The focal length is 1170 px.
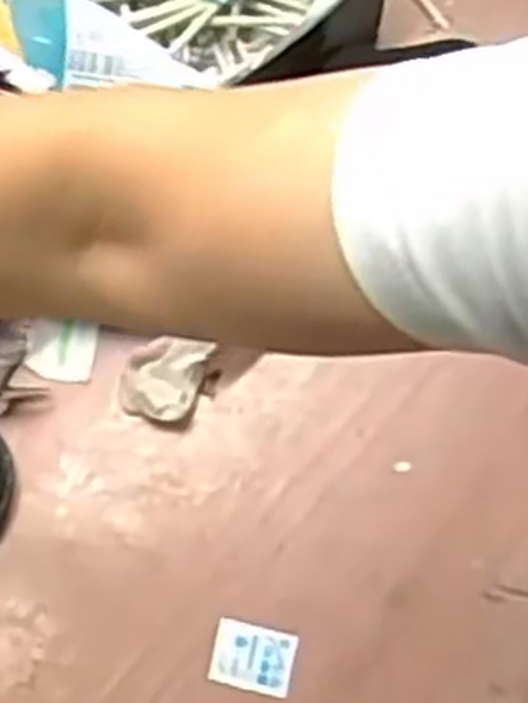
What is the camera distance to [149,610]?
2.275 ft

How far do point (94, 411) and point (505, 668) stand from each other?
0.286 meters

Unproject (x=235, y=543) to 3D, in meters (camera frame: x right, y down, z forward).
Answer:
(-0.017, 0.113, 0.706)

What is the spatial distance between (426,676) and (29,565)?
0.786 feet

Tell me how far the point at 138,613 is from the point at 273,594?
3.12 inches

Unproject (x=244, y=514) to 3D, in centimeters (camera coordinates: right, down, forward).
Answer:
(-1.2, 9.7, 71.2)

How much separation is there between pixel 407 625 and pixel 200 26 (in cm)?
41.8

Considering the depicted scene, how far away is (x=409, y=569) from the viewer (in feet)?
2.318

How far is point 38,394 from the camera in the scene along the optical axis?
74.3 cm

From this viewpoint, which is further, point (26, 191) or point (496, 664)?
point (496, 664)

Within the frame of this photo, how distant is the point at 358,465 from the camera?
72.6 centimetres

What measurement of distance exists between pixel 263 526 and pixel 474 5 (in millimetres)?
420

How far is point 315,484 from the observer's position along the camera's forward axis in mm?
719

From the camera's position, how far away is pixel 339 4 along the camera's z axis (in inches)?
29.73

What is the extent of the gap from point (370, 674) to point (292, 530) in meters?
0.091

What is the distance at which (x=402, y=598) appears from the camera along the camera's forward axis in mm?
701

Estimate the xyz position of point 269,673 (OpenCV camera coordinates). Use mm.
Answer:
(2, 182, 685)

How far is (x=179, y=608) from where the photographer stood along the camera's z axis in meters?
0.695

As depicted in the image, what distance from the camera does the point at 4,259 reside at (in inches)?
15.14
